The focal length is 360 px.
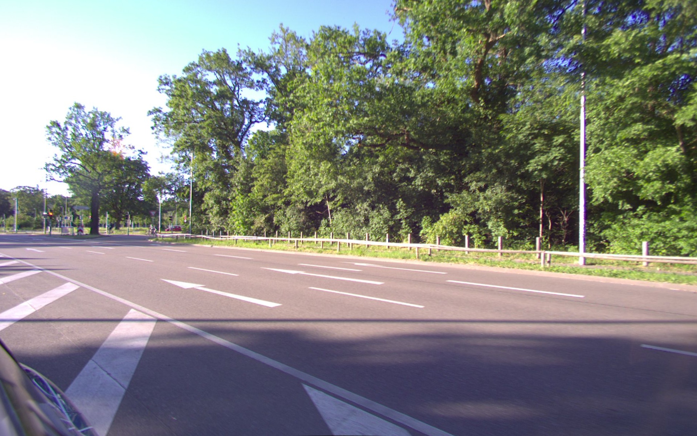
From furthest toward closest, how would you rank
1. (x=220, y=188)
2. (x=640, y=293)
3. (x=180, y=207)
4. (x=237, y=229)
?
(x=180, y=207) → (x=220, y=188) → (x=237, y=229) → (x=640, y=293)

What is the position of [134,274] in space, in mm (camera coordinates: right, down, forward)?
(-6201, 1651, 10768)

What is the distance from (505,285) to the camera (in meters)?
9.09

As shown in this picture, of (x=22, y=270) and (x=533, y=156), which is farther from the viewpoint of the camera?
(x=533, y=156)

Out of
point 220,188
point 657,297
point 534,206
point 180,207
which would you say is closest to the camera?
point 657,297

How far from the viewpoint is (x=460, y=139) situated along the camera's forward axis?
24092 millimetres

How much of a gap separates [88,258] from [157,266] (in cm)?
568

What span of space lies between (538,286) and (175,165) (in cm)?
4818

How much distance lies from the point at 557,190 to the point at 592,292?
1746 centimetres

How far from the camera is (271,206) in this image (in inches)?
1271

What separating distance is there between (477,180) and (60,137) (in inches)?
2028

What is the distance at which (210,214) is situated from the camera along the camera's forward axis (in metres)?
39.0

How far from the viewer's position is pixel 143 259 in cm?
1532

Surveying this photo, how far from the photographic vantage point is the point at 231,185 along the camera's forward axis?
3946 centimetres

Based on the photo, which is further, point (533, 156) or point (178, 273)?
point (533, 156)

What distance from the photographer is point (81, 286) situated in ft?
28.8

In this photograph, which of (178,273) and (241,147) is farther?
(241,147)

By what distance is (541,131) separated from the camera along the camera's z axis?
1551 cm

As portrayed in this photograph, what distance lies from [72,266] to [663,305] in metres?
17.2

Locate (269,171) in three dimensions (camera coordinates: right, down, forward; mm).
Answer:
(-6599, -3912, 32323)

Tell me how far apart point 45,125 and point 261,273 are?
51.4 metres

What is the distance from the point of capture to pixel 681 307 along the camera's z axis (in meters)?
6.37

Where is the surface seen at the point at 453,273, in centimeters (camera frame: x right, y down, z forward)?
(345, 172, 1130)
